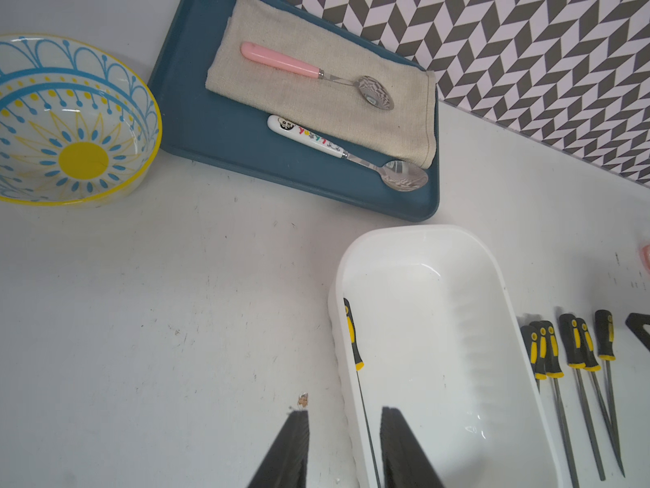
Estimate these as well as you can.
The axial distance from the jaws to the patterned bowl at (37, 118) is 0.19 metres.
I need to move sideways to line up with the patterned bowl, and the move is 0.24 metres to the left.
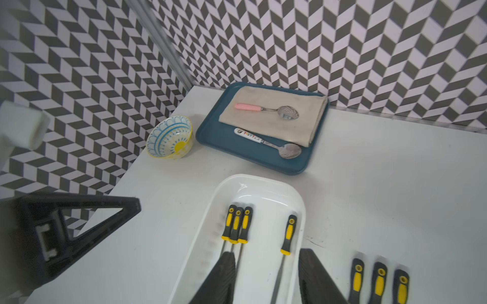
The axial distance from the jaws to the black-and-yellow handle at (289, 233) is 0.15 metres.
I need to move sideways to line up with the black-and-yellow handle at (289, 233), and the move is 0.06 metres to the right.
